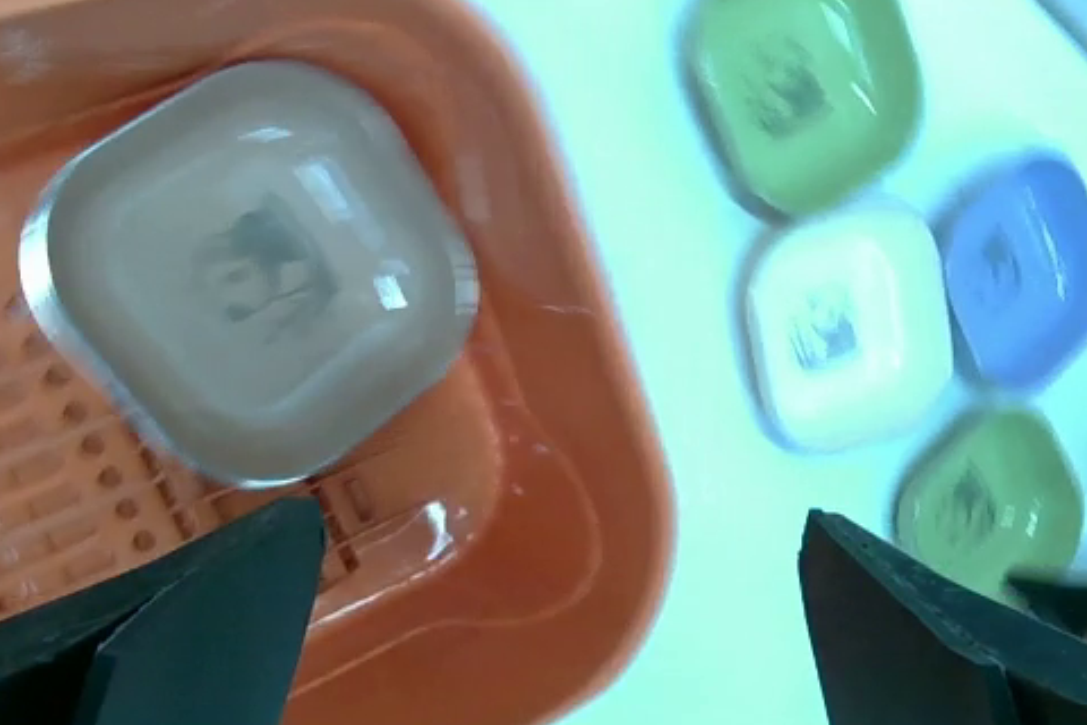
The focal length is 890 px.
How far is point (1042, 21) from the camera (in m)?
0.610
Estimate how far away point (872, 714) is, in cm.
11.0
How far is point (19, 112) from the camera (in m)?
0.297
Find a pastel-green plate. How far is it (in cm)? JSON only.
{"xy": [800, 50], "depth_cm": 52.4}
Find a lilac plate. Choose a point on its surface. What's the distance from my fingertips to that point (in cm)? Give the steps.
Where the fingertips would meet: pixel (554, 522), depth ≈ 14.9 cm
Lilac plate: pixel (1026, 254), depth ≈ 62.5 cm
Ahead = object depth - fingertip depth = 62.5 - 14.9 = 47.6 cm
Right of the fingertips ≈ 31.4 cm
Down from the fingertips ≈ -13.5 cm
Straight-line distance = sqrt(ahead^2 + right^2 + down^2) = sqrt(47.6^2 + 31.4^2 + (-13.5)^2) = 58.6 cm
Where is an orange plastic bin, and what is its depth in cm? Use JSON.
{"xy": [497, 522], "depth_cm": 44.7}
